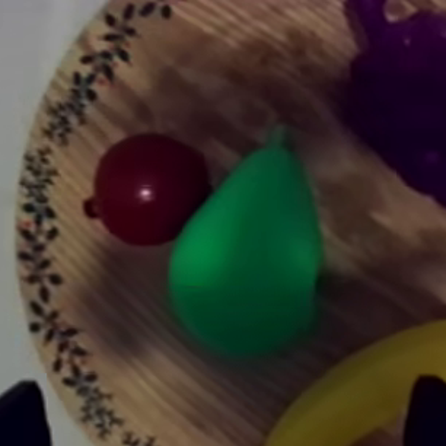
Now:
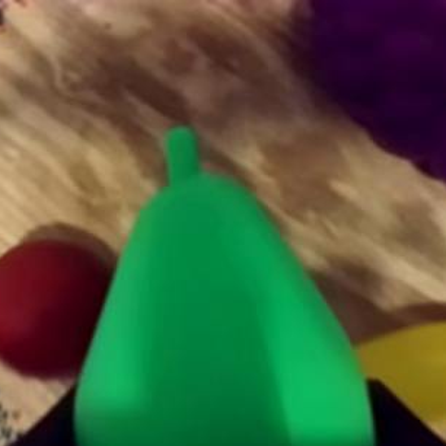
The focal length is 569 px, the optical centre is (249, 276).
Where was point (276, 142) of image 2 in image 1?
[328, 180]
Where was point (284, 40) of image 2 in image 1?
[336, 100]
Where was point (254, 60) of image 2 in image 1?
[312, 117]
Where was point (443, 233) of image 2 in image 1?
out of view
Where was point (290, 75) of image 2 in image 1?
[340, 129]
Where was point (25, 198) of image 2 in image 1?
hidden
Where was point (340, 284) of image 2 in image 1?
[374, 290]
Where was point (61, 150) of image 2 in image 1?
hidden
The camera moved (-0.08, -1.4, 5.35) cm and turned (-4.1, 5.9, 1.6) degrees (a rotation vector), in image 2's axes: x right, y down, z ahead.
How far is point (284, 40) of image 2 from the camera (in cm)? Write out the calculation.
Match in image 1: (336, 100)
Lens distortion: too large to triangulate
Estimated depth ~ 17.6 cm
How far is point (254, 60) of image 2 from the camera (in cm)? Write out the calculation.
Match in image 1: (312, 117)
Lens distortion: too large to triangulate
Estimated depth ~ 17.8 cm
